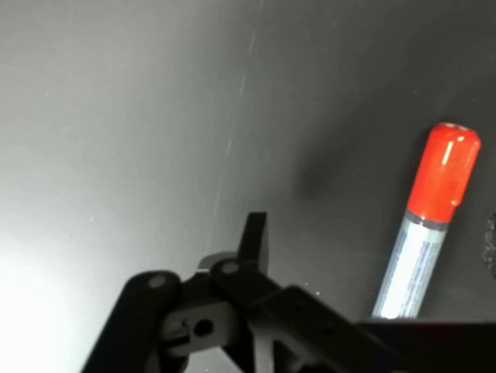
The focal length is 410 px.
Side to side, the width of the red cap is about 1.9cm.
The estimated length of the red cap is 3.8cm.
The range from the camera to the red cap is 15.4cm.
